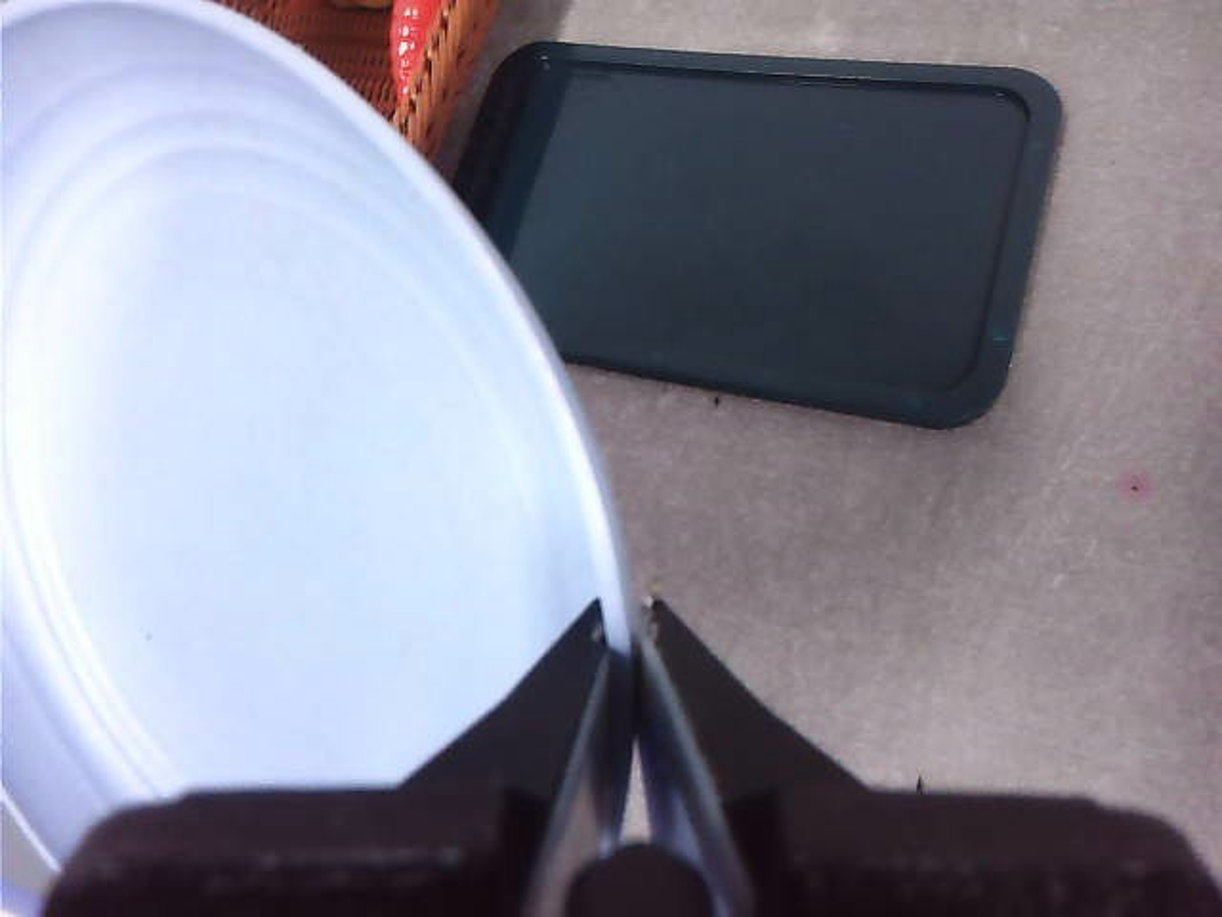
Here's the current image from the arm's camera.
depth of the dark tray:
15.0 inches
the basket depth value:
18.8 inches
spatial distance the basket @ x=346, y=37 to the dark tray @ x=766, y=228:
10.7 inches
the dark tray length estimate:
10.5 inches
